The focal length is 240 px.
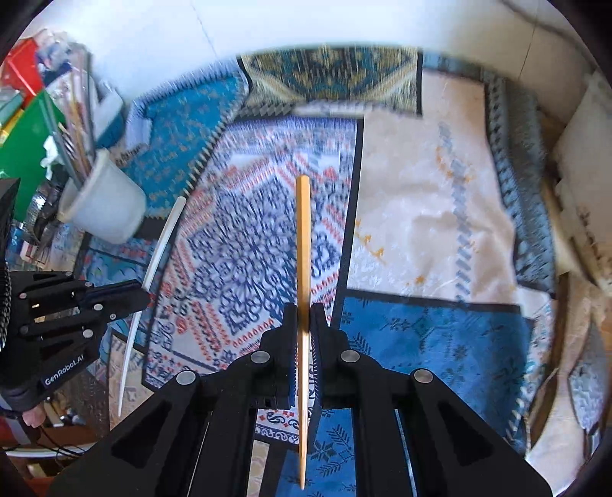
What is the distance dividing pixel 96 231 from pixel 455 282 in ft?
1.19

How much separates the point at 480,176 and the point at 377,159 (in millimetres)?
117

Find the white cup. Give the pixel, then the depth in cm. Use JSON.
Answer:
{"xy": [107, 206], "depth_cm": 18.6}

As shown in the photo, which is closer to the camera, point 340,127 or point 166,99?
point 340,127

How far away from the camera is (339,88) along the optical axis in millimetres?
254

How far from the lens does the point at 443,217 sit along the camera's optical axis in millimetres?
177

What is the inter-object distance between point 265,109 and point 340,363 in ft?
0.98

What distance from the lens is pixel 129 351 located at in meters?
0.18

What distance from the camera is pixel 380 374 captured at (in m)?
0.06

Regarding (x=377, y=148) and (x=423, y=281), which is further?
(x=377, y=148)

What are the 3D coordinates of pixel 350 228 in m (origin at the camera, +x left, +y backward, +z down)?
(-0.041, -0.186, -0.019)

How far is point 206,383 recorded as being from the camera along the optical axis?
0.204ft

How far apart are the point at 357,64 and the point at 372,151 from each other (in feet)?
0.44

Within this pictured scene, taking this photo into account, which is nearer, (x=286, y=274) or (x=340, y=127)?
(x=286, y=274)

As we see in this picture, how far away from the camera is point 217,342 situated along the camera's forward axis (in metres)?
0.18

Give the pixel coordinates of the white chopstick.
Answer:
[162,241]

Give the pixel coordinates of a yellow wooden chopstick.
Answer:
(303,244)

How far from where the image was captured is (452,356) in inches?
5.57

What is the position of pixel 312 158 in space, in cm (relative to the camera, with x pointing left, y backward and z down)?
(-1.3, -22.1, -9.3)

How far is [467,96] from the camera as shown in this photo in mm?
190
